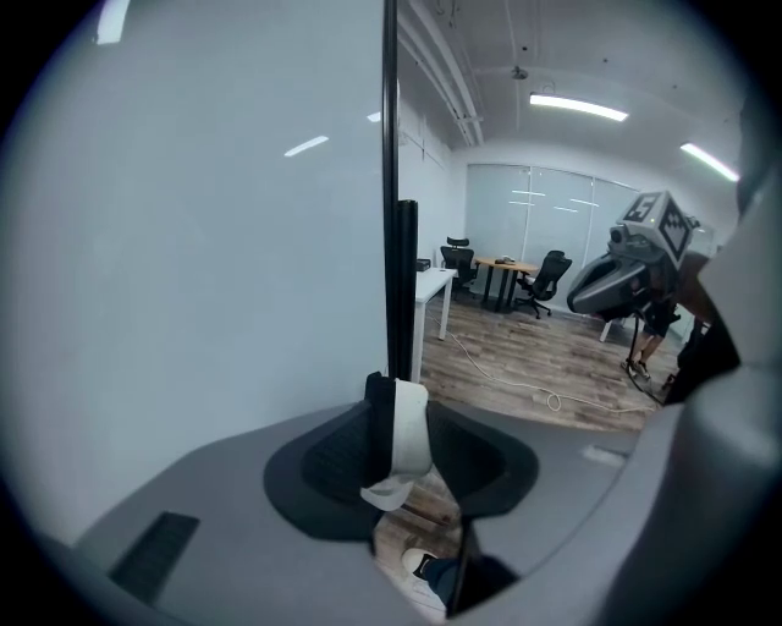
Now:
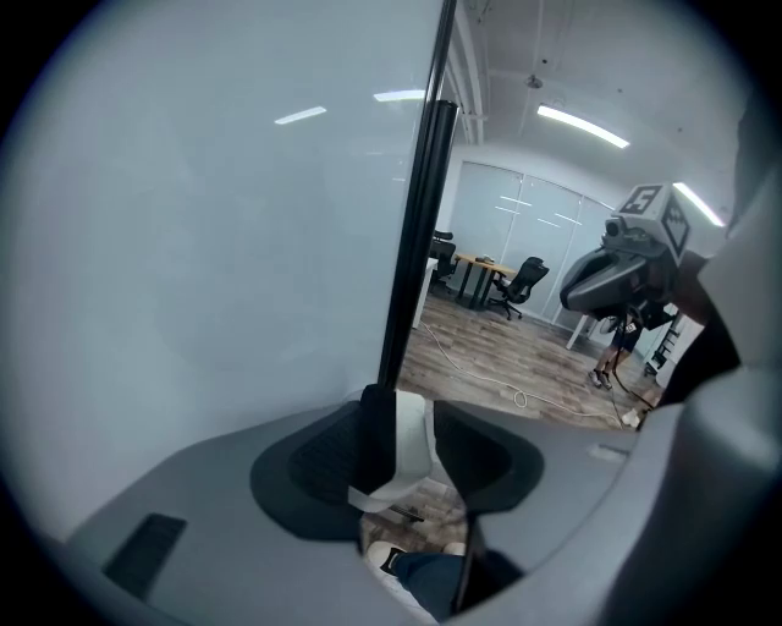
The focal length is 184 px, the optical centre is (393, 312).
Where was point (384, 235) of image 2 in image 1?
[371, 336]
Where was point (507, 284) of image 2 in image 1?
[531, 281]
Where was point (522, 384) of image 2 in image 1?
[555, 386]
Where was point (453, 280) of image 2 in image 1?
[476, 285]
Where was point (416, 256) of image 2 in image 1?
[402, 329]
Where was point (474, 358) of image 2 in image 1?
[504, 364]
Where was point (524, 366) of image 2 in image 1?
[557, 366]
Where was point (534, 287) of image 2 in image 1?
[559, 282]
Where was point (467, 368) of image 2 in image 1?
[497, 375]
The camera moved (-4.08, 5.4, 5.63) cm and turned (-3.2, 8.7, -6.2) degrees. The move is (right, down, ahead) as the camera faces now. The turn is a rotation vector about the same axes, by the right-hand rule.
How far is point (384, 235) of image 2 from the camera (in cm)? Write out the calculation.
In image 1: (371, 336)
Lens distortion: small
With the camera's turn undone = (371, 336) rotated by (3.2, -8.7, 6.2) degrees = (340, 322)
Parallax in y = 322 − 235 = 87 px
Pixels from centre = 322 − 312 = 10 px
Depth = (focal length × move down − pixels from centre × move ahead) ÷ parallax = (184 × 5.4 − 10 × 5.63) ÷ 87 = (993.6 − 56.3) ÷ 87 = 937.3 ÷ 87 = 10.8 cm
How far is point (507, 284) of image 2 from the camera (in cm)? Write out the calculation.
In image 1: (531, 281)
Lens distortion: too large to triangulate
Depth ≈ 278.1 cm
